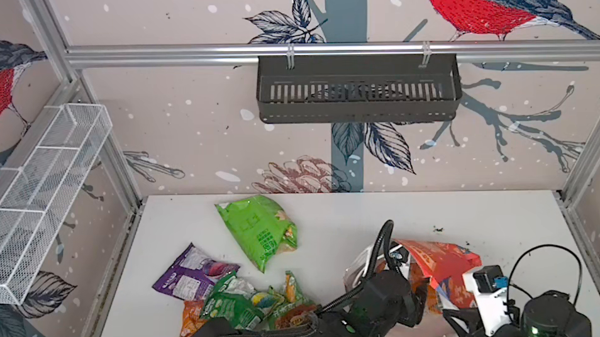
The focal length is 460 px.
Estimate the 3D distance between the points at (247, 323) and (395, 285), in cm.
35.1
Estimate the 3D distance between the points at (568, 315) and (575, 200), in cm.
84.1
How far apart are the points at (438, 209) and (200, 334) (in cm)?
82.6
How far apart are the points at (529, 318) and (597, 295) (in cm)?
62.1
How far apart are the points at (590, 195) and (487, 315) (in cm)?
75.8
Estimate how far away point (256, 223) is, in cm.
107.8
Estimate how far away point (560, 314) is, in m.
0.534
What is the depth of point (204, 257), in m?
1.057
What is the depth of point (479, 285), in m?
0.623
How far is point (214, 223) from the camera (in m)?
1.123
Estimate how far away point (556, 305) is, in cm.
54.7
